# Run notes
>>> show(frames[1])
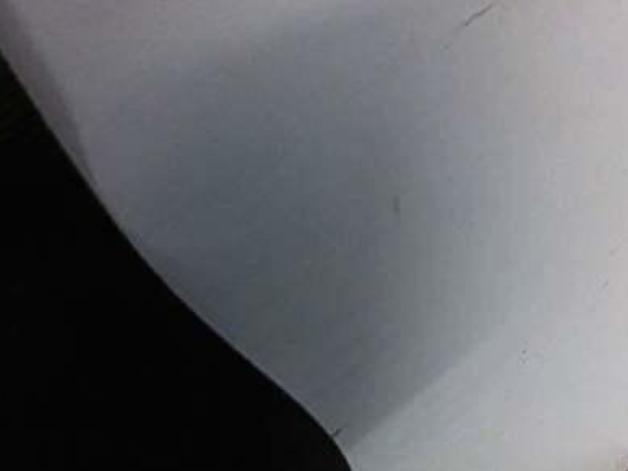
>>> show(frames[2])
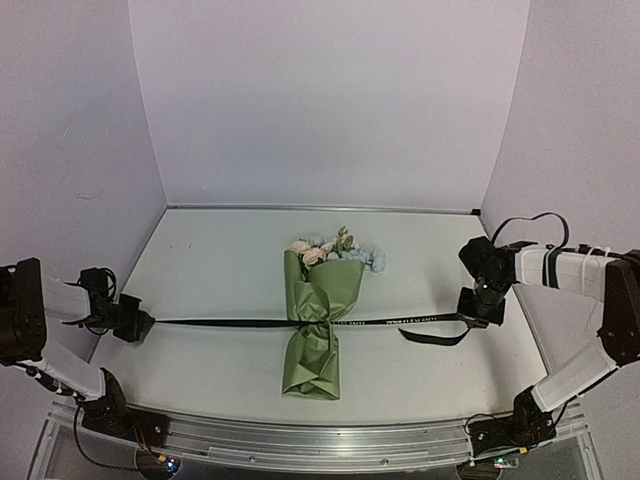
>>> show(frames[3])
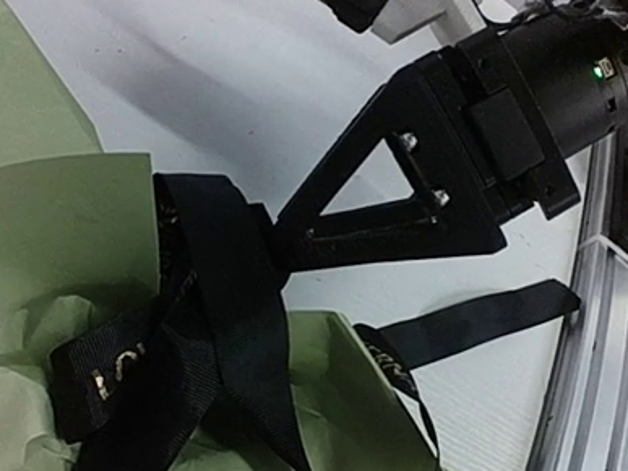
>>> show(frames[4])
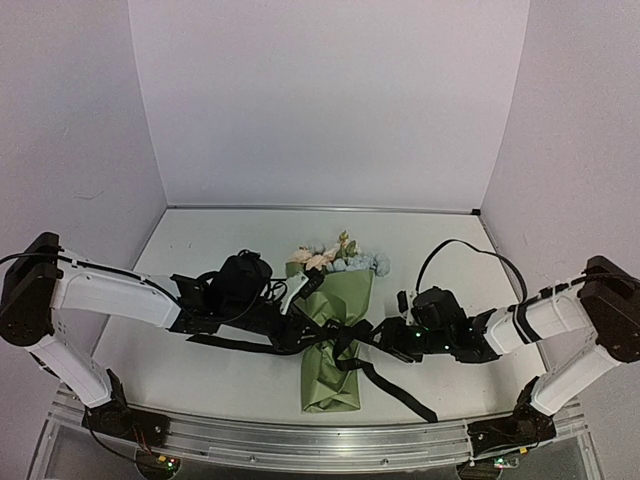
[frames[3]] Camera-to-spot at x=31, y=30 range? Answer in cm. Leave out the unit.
27
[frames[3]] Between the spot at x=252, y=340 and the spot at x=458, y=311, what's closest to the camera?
spot at x=252, y=340
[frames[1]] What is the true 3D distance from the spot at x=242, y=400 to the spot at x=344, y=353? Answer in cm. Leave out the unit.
2
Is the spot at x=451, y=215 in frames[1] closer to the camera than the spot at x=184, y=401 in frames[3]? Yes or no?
yes
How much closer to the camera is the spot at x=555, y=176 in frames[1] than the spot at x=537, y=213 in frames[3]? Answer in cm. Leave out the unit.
27
